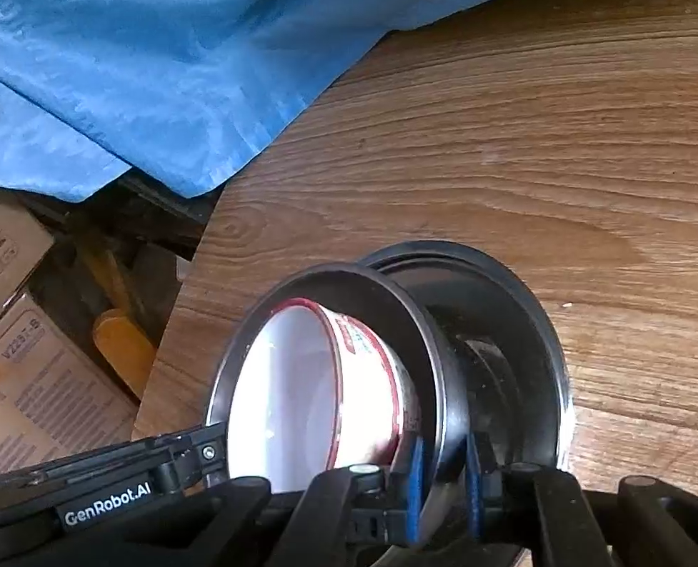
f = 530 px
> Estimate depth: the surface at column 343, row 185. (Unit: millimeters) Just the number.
347
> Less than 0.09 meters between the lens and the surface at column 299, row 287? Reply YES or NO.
NO.
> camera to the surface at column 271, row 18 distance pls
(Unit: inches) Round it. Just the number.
16
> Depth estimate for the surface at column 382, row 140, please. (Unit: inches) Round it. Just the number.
13
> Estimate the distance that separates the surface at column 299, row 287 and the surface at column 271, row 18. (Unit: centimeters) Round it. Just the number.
31
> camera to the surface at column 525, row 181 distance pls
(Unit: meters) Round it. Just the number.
0.25
